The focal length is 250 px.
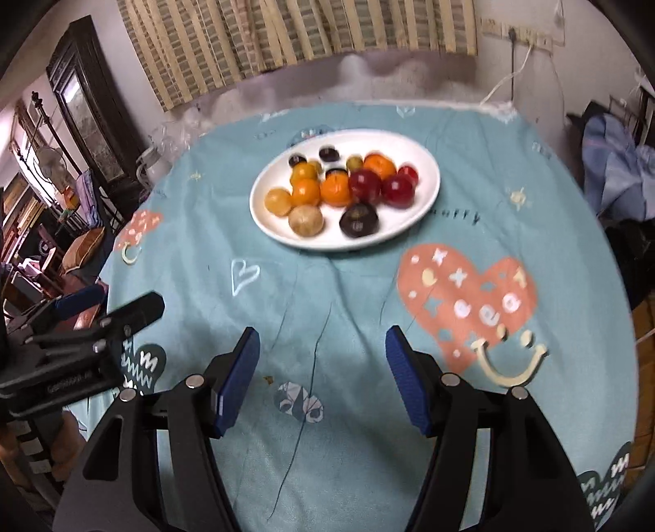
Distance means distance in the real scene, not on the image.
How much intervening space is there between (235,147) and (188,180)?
0.13 metres

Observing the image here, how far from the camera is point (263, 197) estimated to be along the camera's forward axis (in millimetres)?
342

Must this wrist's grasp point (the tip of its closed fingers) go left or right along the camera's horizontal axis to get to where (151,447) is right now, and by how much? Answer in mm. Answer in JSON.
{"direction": "left", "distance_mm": 57}

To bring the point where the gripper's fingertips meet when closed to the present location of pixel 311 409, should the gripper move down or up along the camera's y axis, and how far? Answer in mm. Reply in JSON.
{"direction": "down", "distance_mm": 86}

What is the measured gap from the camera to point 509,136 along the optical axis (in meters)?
0.32

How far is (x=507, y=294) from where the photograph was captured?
19.8cm

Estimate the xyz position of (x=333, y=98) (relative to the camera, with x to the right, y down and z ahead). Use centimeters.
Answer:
(4.0, -73.5, 91.2)

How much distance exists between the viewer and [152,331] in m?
0.28

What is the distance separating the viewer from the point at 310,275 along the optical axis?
270mm

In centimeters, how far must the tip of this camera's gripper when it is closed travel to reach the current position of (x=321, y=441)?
11.7

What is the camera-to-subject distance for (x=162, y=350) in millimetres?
254

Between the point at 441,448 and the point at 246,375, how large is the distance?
77 millimetres

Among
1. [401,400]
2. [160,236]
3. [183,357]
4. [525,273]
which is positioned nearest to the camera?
[401,400]

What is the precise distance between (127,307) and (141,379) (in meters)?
0.21

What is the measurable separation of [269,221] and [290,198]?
40 millimetres

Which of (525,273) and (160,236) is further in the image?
(160,236)

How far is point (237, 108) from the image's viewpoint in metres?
1.00

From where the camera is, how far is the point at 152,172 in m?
0.83

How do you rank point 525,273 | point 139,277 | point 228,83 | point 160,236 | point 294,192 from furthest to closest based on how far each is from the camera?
point 228,83 > point 160,236 > point 139,277 > point 294,192 > point 525,273

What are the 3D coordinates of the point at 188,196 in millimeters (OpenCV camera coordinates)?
(-270, -142, 434)

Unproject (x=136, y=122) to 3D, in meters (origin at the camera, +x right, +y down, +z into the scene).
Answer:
(-1.214, -0.934, 1.070)

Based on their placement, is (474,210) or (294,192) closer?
(474,210)

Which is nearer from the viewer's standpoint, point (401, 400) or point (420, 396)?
point (420, 396)

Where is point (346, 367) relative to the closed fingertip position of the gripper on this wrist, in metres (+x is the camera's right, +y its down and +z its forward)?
(0.018, 0.050, 0.076)

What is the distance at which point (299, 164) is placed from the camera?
332mm

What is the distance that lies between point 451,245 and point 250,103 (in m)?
1.16

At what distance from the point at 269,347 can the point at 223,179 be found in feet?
1.15
